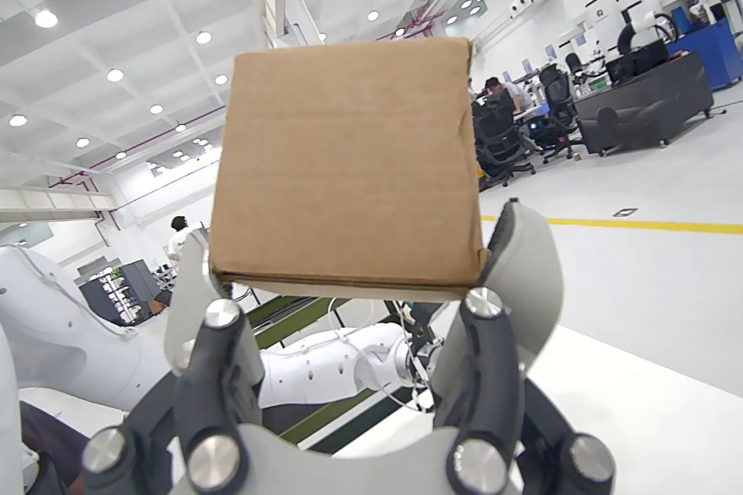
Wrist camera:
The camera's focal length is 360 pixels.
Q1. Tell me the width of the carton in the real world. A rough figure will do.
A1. 8 centimeters.

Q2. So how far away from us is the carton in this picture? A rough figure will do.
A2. 11 centimeters.

